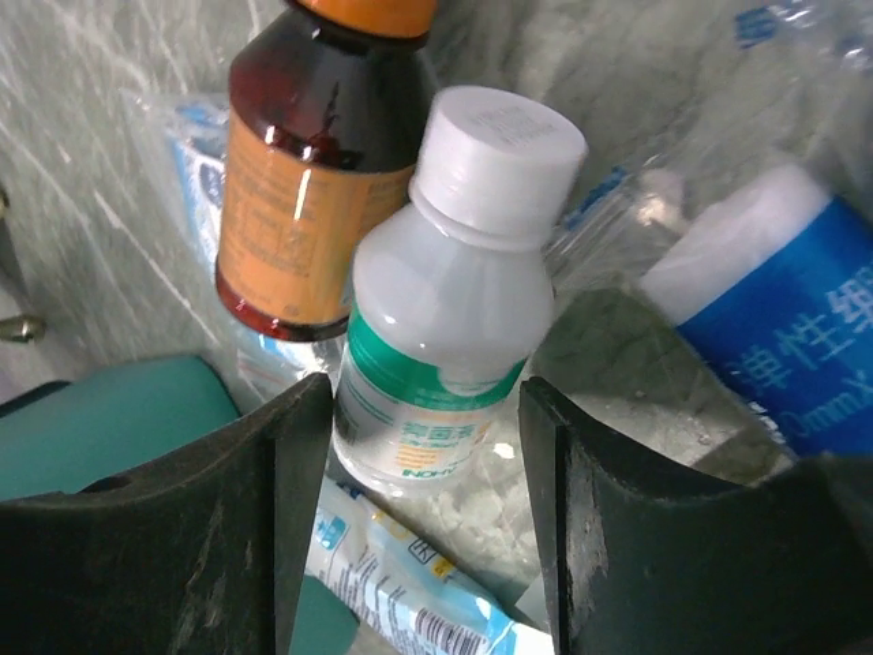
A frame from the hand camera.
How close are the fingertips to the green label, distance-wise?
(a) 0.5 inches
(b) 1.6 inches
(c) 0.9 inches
b
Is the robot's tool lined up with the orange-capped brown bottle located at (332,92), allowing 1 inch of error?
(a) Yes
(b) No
b
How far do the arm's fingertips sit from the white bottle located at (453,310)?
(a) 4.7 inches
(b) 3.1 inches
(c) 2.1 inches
c
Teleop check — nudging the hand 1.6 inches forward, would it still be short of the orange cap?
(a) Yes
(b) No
b
